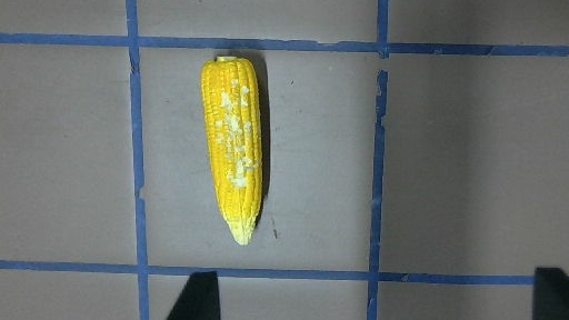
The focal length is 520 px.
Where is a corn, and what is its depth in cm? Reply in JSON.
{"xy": [229, 81], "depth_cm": 45.3}
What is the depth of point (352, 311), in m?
0.54
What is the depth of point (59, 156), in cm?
51.3
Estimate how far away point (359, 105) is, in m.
0.50
